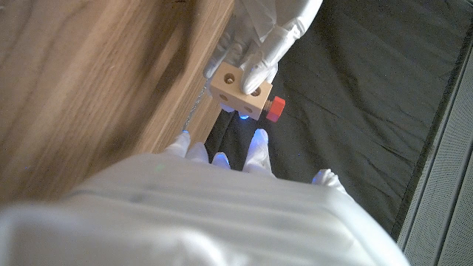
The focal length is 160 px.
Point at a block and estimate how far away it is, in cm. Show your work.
Pixel: (238, 85)
Edge pixels: (212, 77), (266, 103)
Apparent size = √((266 − 212)² + (103 − 77)²) = 60 px
Actual size ≈ 6.7 cm
Distance = focal length × actual size ÷ apparent size = 160 × 6.7 ÷ 60 = 17.9 cm
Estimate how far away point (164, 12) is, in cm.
19.1
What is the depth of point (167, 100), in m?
0.276
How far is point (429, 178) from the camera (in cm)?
116.7
